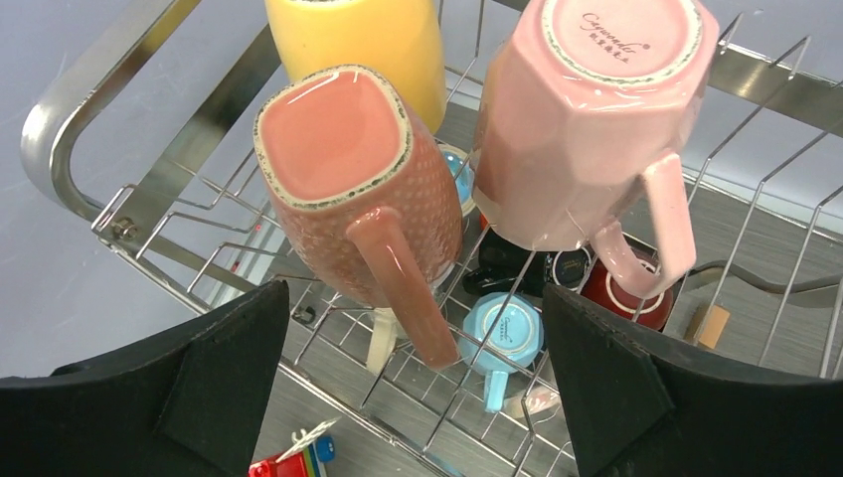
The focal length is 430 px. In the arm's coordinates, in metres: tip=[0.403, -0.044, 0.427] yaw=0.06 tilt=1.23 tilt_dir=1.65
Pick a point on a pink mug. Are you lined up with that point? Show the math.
Pink mug: pixel (358, 178)
Where the gripper would land, going straight down: (414, 292)
Offset right in the picture ≈ -0.017 m
Offset up in the picture ≈ 0.031 m
Picture right, in the arm's axes = (cos(yaw), sin(yaw)) = (cos(0.06), sin(0.06)) = (0.998, 0.060)
Picture up, in the arm's axes = (-sin(yaw), cos(yaw)) = (-0.060, 0.998)
Move = offset right × picture right + offset up × picture up = -0.017 × (0.998, 0.060) + 0.031 × (-0.060, 0.998) = (-0.019, 0.030) m
Goal = tip + move = (0.403, -0.044) + (-0.019, 0.030) = (0.384, -0.014) m
Length of the move = √((-0.019)² + 0.030²) = 0.036 m
Lined up (within 0.02 m)? 0.036 ≥ 0.02, so no
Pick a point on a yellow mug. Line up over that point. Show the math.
Yellow mug: pixel (376, 34)
Where the gripper would land, going straight down: (414, 292)
Offset right in the picture ≈ -0.017 m
Offset up in the picture ≈ 0.114 m
Picture right, in the arm's axes = (cos(yaw), sin(yaw)) = (cos(0.06), sin(0.06)) = (0.998, 0.060)
Picture up, in the arm's axes = (-sin(yaw), cos(yaw)) = (-0.060, 0.998)
Move = offset right × picture right + offset up × picture up = -0.017 × (0.998, 0.060) + 0.114 × (-0.060, 0.998) = (-0.024, 0.113) m
Goal = tip + move = (0.403, -0.044) + (-0.024, 0.113) = (0.379, 0.069) m
Length of the move = √((-0.024)² + 0.113²) = 0.116 m
Lined up already (within 0.02 m)? 0.116 ≥ 0.02, so no
